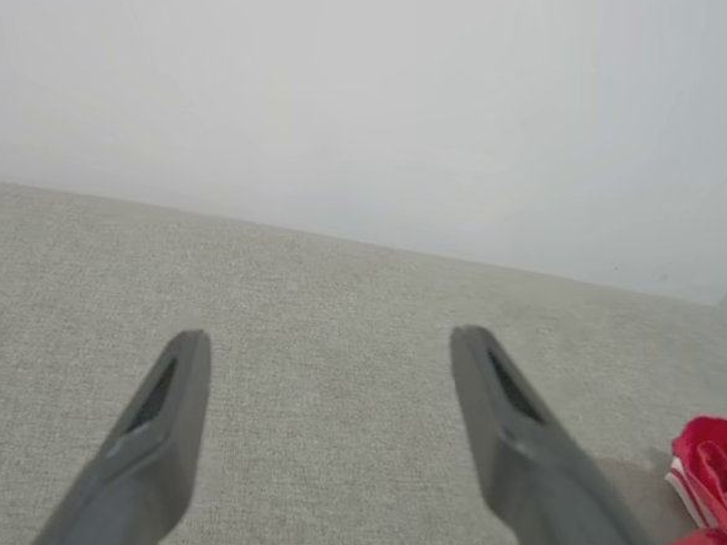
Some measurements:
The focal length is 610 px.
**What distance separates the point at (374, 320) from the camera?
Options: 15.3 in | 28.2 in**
15.3 in

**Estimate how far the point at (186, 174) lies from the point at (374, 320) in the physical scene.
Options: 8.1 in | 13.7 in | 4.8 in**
13.7 in

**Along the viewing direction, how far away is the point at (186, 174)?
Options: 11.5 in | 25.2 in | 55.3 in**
25.2 in

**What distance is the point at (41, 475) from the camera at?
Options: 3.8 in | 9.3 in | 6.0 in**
9.3 in

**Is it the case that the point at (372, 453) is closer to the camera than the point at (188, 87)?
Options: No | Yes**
Yes

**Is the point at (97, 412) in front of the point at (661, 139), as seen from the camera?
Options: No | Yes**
Yes

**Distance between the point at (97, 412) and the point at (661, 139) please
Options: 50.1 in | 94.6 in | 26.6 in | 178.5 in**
26.6 in

